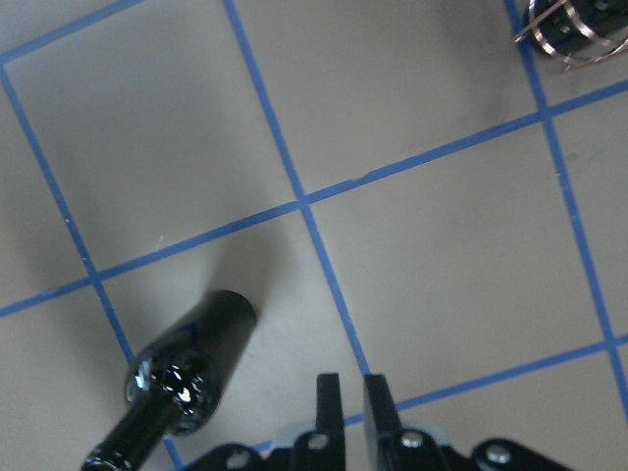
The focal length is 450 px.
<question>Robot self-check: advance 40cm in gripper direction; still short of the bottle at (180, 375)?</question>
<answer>no</answer>
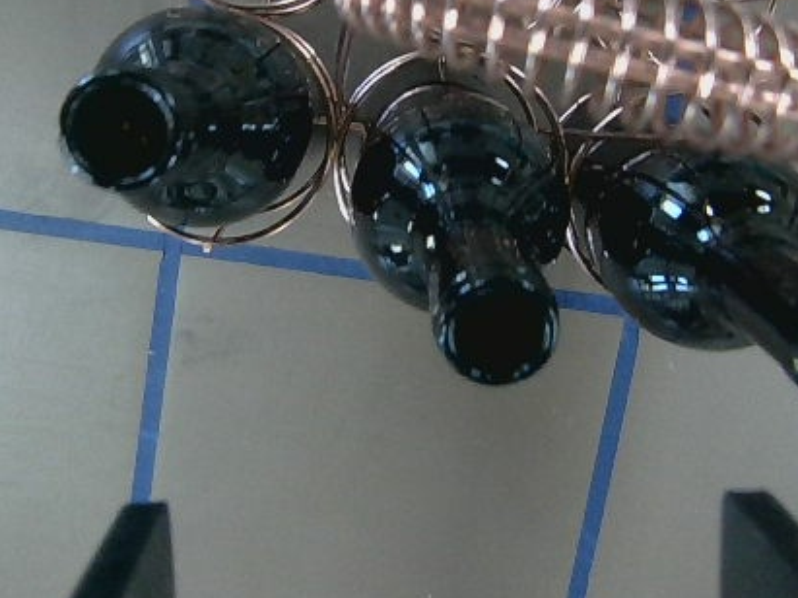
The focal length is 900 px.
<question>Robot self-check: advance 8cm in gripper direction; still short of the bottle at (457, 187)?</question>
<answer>yes</answer>
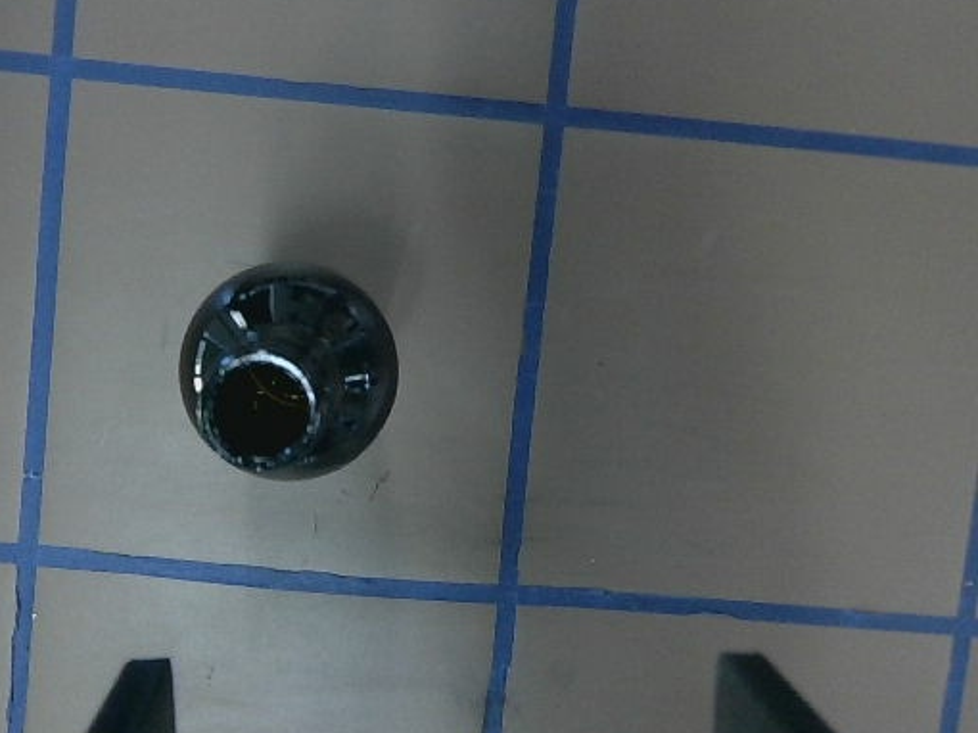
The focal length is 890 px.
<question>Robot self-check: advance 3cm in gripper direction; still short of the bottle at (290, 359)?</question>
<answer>yes</answer>
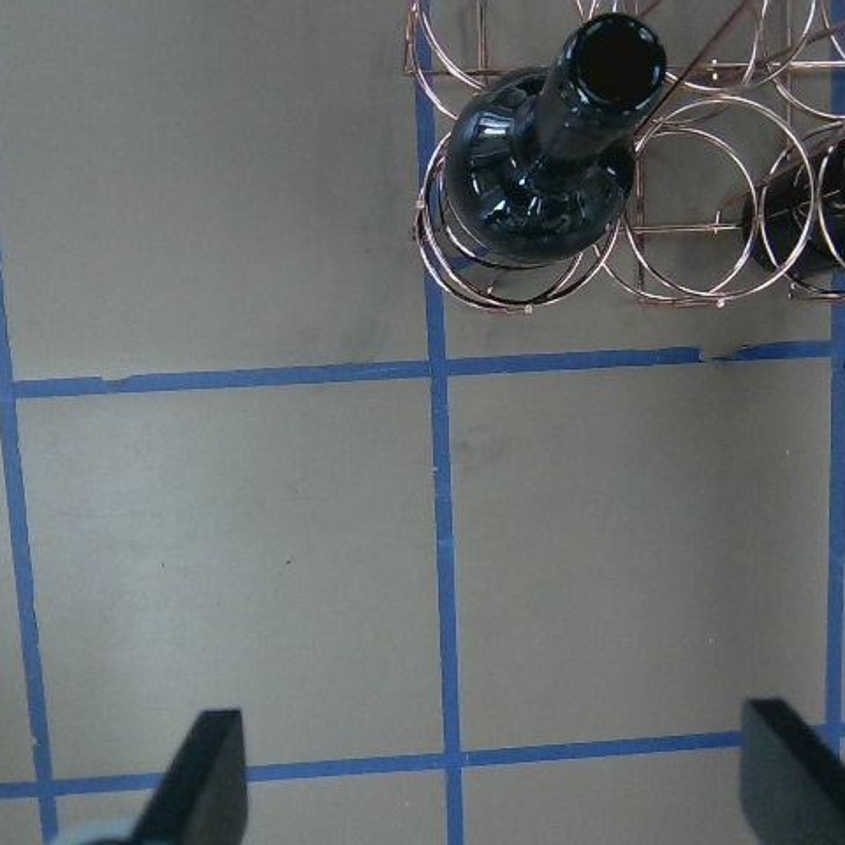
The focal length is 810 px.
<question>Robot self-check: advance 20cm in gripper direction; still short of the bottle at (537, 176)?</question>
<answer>no</answer>
